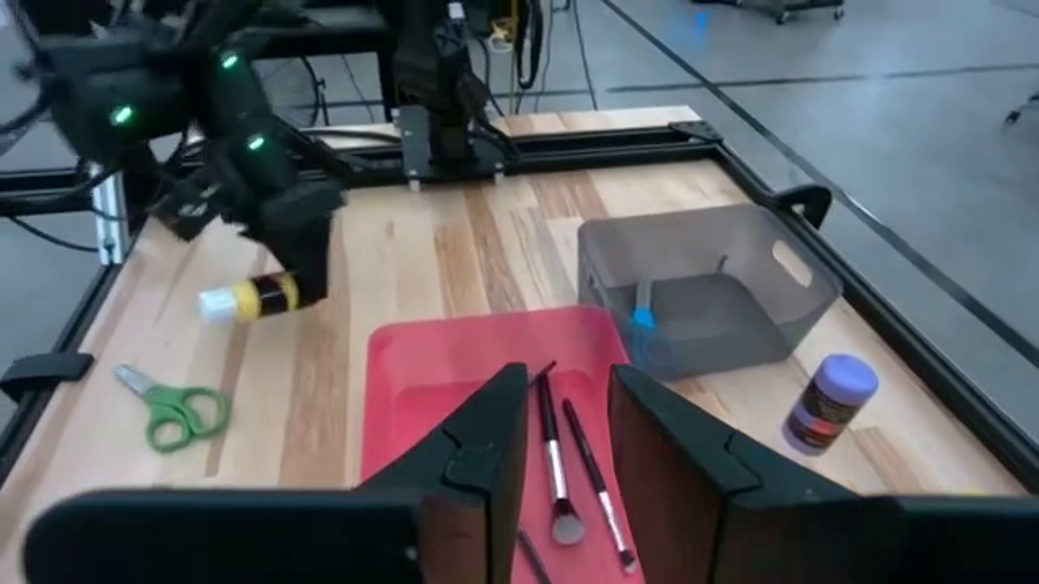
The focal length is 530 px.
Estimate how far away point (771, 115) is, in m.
2.945
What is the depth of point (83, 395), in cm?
42.3
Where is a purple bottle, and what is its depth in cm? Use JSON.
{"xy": [841, 388], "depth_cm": 33.3}
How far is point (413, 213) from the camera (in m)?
0.628
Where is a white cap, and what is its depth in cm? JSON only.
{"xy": [218, 302], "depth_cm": 40.6}
